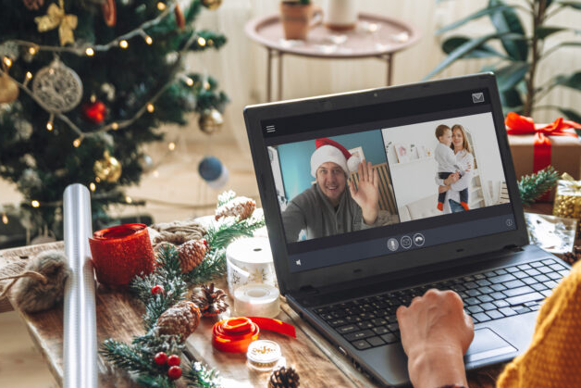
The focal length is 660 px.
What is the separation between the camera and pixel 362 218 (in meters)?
0.91

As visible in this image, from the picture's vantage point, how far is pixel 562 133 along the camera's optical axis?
49.4 inches

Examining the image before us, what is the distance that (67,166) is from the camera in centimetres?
184

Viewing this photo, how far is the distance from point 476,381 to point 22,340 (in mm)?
1506

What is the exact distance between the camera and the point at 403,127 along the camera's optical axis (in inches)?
37.4

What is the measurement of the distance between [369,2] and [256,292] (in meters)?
2.58

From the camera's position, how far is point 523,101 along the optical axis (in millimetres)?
2403

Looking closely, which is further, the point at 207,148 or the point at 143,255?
the point at 207,148

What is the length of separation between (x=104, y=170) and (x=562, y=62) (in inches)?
86.2

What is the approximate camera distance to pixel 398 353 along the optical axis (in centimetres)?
75

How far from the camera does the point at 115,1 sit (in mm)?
1880

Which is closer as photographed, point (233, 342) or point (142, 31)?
point (233, 342)

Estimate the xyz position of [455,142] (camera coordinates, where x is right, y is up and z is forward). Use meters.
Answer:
(0.25, 0.08, 0.98)

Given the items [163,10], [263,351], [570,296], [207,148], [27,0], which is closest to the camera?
[570,296]

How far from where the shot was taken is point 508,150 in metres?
1.00

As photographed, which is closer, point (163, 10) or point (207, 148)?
point (163, 10)

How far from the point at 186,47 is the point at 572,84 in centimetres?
130

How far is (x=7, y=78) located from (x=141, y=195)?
3.64 ft

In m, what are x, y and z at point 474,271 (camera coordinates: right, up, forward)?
(0.26, -0.11, 0.94)

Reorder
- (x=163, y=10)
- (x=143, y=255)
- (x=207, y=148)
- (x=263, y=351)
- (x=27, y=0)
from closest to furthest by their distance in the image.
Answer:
(x=263, y=351)
(x=143, y=255)
(x=27, y=0)
(x=163, y=10)
(x=207, y=148)

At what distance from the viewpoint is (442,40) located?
313 cm

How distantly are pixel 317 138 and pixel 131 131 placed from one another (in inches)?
49.1

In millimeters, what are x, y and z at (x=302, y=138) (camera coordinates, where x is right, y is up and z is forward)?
(16, 76, 897)
